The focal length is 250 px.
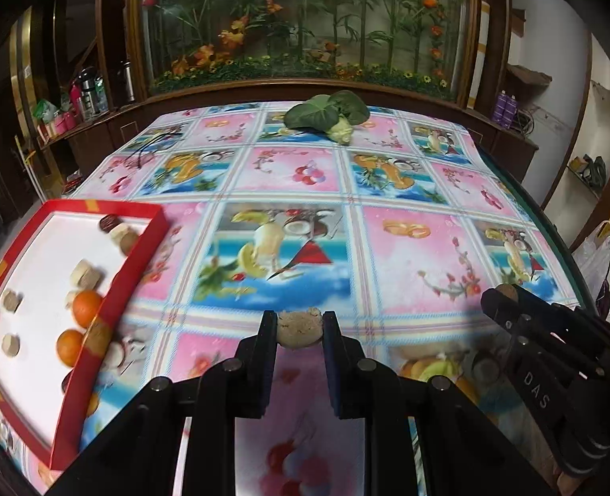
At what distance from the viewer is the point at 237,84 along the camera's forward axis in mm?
970

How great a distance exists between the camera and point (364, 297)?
180mm

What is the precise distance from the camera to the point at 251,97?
40.62 inches

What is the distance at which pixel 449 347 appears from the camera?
0.491ft

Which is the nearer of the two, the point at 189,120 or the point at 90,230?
the point at 90,230

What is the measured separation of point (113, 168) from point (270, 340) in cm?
43.8

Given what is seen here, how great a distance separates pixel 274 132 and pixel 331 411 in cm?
42.2

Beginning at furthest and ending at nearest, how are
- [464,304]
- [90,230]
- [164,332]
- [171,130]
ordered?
[171,130] > [90,230] > [464,304] > [164,332]

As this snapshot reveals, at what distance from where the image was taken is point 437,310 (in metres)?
0.172

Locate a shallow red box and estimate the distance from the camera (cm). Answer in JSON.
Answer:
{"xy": [141, 264], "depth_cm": 18.1}

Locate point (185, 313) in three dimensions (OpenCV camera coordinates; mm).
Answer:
(-89, 48, 164)

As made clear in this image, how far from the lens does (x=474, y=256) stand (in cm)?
21.4

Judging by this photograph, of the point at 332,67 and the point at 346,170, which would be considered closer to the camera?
the point at 346,170

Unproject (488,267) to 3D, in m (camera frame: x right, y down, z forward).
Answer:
(0.192, 0.019, 0.204)

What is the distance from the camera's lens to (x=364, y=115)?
37.8 centimetres

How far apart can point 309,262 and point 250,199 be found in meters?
0.107

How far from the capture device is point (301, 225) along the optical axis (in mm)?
233

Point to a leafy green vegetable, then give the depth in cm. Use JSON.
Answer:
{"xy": [326, 113], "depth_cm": 35.4}

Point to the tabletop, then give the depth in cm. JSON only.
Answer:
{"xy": [382, 264], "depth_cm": 20.3}

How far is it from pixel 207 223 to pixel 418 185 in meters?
0.267
